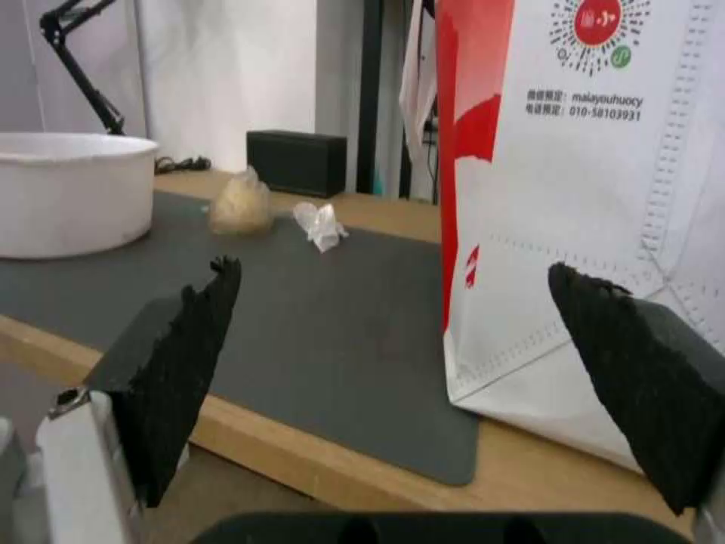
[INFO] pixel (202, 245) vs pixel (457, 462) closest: Pixel (457, 462).
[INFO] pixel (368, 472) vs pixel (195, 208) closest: Pixel (368, 472).
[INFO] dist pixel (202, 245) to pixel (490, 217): 39.9 cm.
